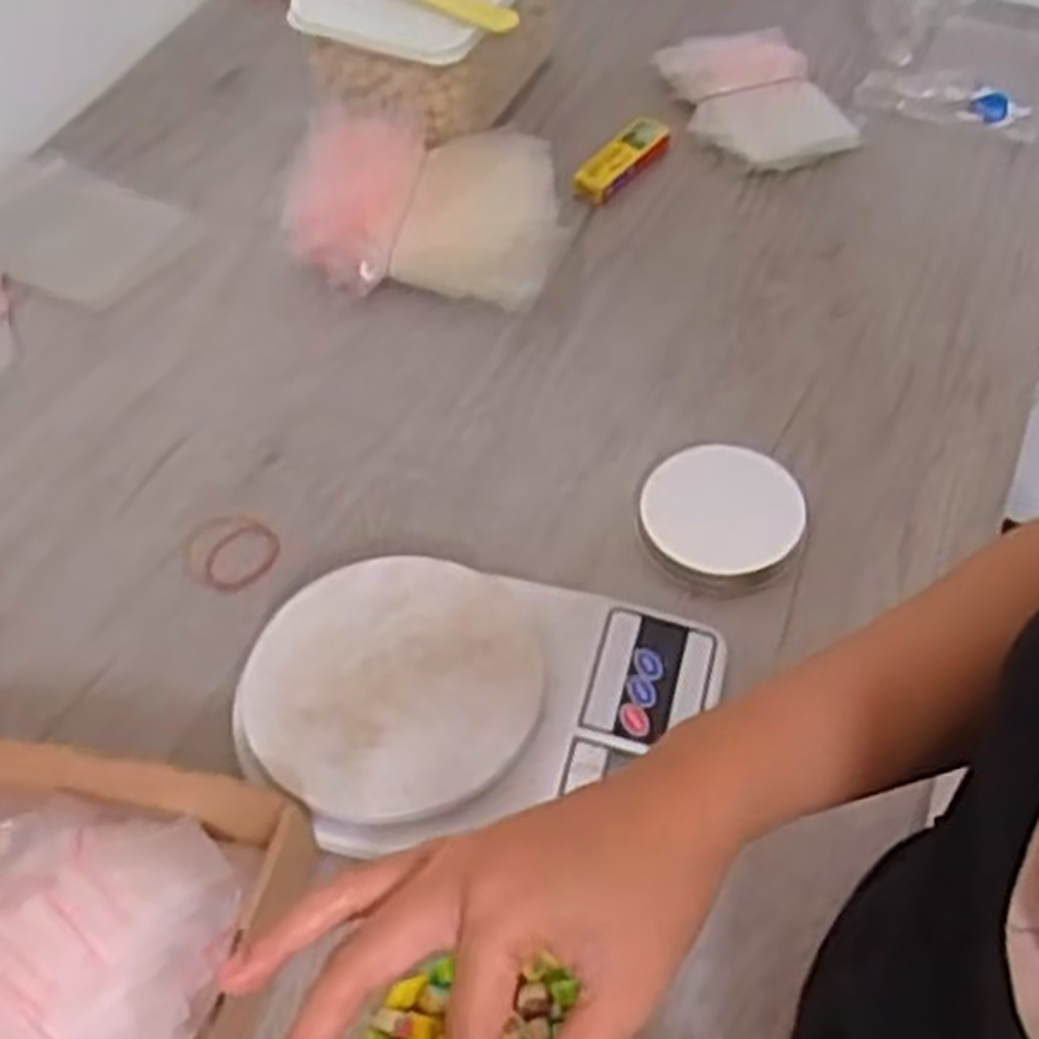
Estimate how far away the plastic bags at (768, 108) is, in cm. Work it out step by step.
Opposite edges: (652, 57), (859, 143)
Physical size ~ 16.3 cm
Size in the image = sqrt((859 - 652)**2 + (143 - 57)**2) = 224 px
Focal length ~ 1210 px
Depth = focal length * physical size / size in the image = 1210 * 16.3 / 224 = 88.0 cm
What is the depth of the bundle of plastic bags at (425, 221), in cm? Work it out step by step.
Opposite edges: (285, 190), (568, 229)
Physical size ~ 18.3 cm
Size in the image = sqrt((568 - 285)**2 + (229 - 190)**2) = 286 px
Depth = focal length * physical size / size in the image = 1210 * 18.3 / 286 = 77.4 cm
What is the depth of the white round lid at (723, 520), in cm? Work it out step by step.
Opposite edges: (638, 511), (807, 511)
Physical size ~ 9.1 cm
Size in the image = 807 - 638 = 169 px
Depth = focal length * physical size / size in the image = 1210 * 9.1 / 169 = 65.2 cm
